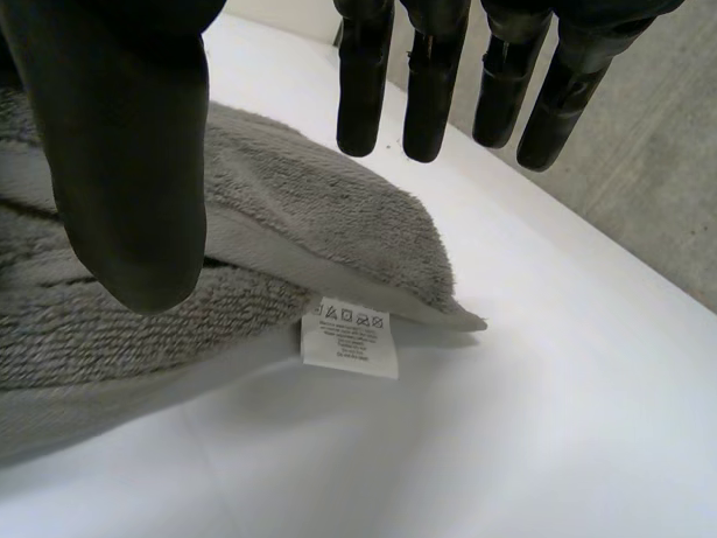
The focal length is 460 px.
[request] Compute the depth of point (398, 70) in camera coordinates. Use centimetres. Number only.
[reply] 77.6
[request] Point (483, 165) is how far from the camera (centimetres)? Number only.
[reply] 59.3
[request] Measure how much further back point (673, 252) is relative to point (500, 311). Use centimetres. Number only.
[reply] 18.9
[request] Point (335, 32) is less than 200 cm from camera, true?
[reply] yes
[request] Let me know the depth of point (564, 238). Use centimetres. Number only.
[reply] 49.1
